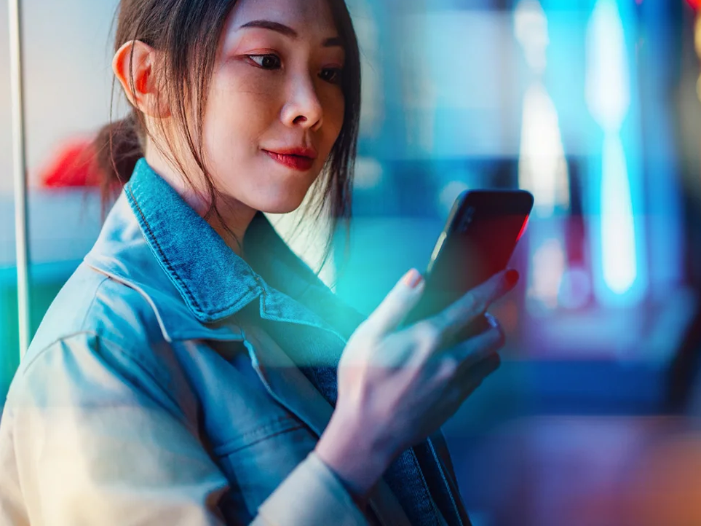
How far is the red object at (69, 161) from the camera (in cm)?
105.5
